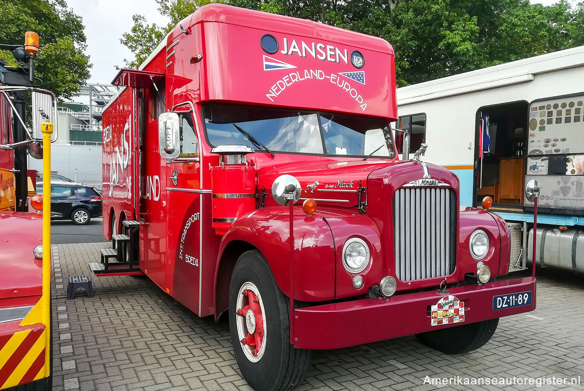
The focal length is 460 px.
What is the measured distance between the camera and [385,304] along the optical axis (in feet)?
9.84

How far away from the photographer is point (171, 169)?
5000 millimetres

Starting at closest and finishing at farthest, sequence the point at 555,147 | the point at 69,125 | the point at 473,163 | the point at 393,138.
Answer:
the point at 393,138
the point at 555,147
the point at 473,163
the point at 69,125

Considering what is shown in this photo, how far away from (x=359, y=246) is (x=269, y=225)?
2.13 feet

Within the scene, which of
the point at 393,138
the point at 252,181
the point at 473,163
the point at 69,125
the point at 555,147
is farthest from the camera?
the point at 69,125

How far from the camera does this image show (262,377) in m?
3.31

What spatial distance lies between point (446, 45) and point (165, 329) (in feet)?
45.8

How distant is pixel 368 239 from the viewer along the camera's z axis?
3152 mm

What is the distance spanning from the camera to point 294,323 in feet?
9.50

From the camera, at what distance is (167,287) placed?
5.13 m

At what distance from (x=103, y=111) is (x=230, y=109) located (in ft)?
19.2

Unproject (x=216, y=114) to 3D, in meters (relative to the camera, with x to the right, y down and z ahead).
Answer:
(-0.71, -0.76, 4.32)

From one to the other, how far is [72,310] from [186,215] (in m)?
2.31

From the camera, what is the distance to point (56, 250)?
10.1 meters

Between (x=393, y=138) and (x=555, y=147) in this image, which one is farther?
(x=555, y=147)

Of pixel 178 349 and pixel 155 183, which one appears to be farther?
pixel 155 183

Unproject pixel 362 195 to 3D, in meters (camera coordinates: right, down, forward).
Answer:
(0.53, 0.00, 3.46)

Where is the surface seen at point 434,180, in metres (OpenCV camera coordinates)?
(1.07, -0.12, 3.44)

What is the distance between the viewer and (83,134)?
129 feet

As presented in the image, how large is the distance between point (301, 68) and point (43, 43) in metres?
18.2

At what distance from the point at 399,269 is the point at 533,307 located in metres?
1.26

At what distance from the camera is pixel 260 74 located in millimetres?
4363

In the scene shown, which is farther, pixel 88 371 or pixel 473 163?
pixel 473 163
